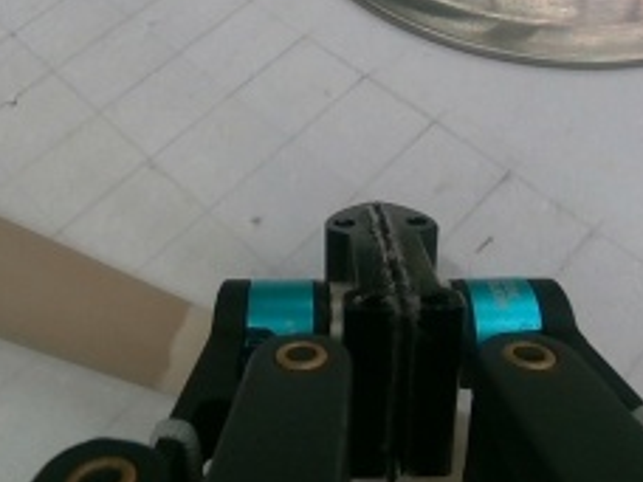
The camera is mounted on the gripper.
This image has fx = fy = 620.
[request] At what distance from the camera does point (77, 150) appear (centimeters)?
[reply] Roughly 13.4 centimeters.
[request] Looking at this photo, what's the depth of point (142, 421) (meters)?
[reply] Roughly 0.104 meters.
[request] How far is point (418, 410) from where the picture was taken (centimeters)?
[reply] Roughly 7.4 centimeters.
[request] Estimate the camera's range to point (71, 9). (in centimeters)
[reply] Roughly 15.5 centimeters.
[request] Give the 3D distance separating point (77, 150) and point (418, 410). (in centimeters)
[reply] Roughly 9.7 centimeters.
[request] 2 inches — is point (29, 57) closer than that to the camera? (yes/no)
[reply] No.
